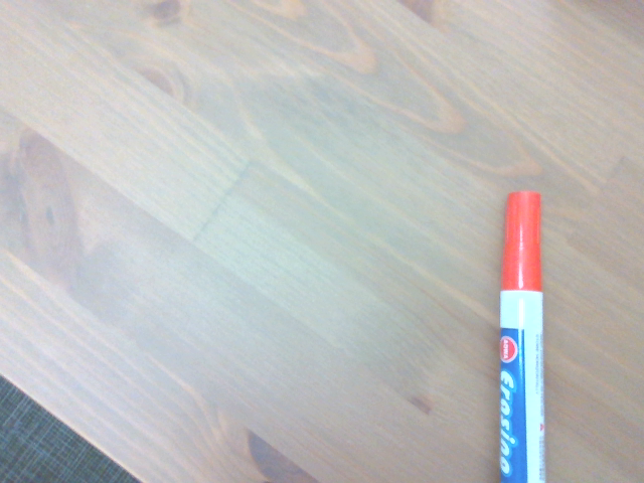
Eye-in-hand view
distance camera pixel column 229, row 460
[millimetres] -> roughly 241 mm
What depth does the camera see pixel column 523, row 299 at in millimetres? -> roughly 232 mm
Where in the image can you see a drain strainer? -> no drain strainer in this image
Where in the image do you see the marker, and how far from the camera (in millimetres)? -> column 520, row 331, 230 mm
